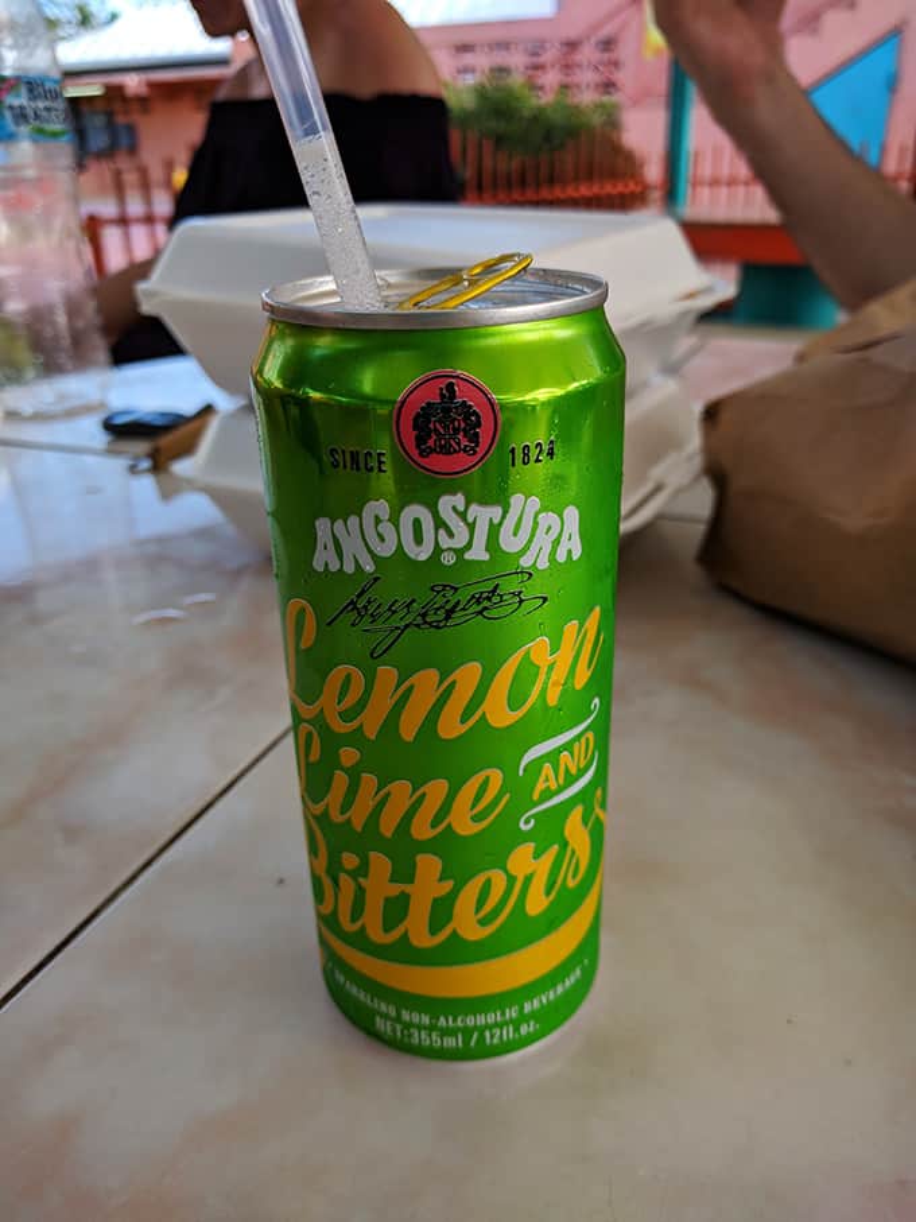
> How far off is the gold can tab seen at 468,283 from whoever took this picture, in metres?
Approximately 0.253 metres
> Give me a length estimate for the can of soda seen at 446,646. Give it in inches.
Approximately 5.3 inches
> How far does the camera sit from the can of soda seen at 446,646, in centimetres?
Approximately 22.8 centimetres
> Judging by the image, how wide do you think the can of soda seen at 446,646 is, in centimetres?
Approximately 5.4 centimetres
